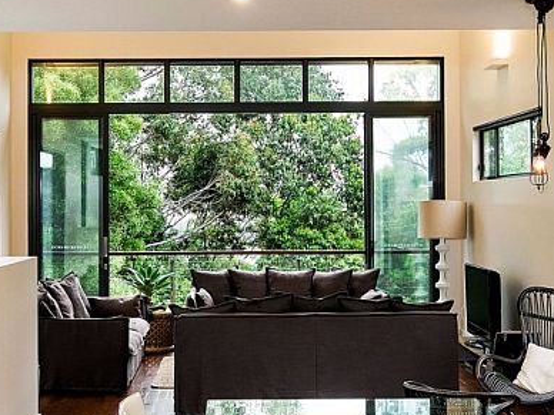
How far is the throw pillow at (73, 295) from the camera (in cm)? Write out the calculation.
Edge pixels: (67, 274), (85, 318)
Real span: about 41.7 cm
Span in the image = sqrt((85 - 67)^2 + (318 - 274)^2) = 48 px
Focal length: about 890 px
Distance = focal length * real span / span in the image = 890 * 41.7 / 48 = 773.2 cm
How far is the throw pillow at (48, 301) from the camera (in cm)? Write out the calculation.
Edge pixels: (39, 282), (54, 319)
Real span: about 30.9 cm
Span in the image = sqrt((54 - 39)^2 + (319 - 282)^2) = 40 px
Distance = focal length * real span / span in the image = 890 * 30.9 / 40 = 687.5 cm
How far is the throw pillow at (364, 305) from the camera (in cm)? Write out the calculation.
Edge pixels: (339, 303), (391, 305)
Real span: about 34.9 cm
Span in the image = sqrt((391 - 339)^2 + (305 - 303)^2) = 52 px
Distance = focal length * real span / span in the image = 890 * 34.9 / 52 = 597.3 cm
